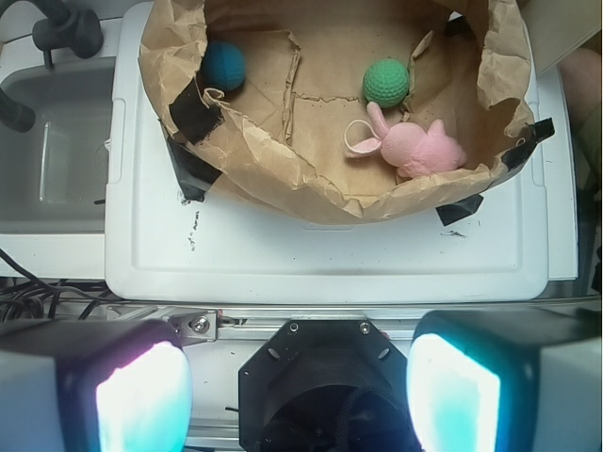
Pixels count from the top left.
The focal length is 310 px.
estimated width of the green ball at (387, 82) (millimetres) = 40
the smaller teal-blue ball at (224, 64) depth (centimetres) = 26.3
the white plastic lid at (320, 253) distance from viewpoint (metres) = 0.286
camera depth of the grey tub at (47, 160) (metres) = 0.365
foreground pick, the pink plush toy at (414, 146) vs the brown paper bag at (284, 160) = brown paper bag
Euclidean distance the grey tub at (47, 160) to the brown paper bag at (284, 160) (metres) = 0.357
